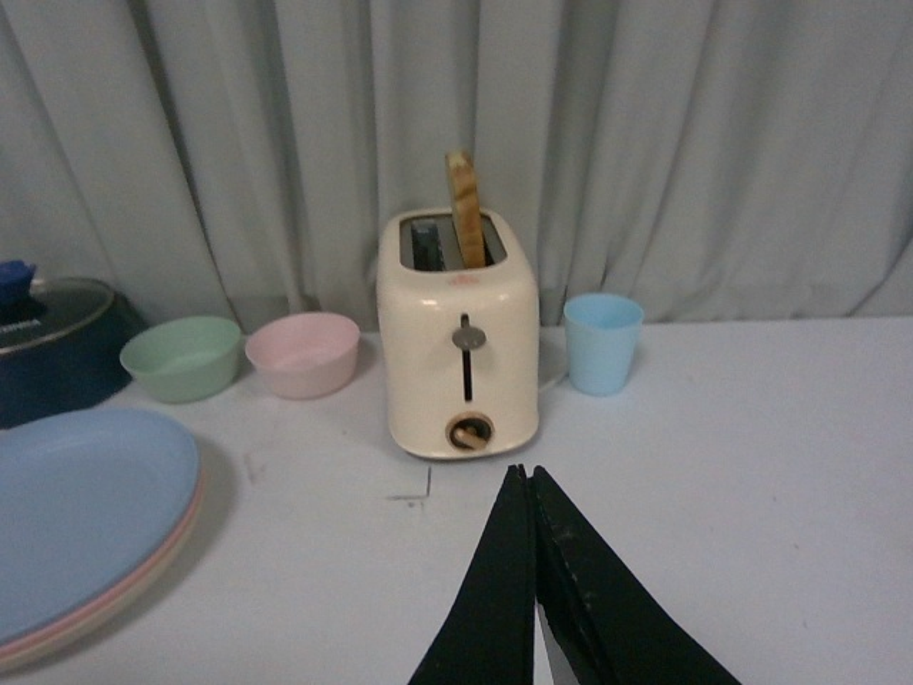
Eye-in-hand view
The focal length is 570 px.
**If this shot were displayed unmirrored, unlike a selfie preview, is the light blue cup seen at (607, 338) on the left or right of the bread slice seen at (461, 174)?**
right

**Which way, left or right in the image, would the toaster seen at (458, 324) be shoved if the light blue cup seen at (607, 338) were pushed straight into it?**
left

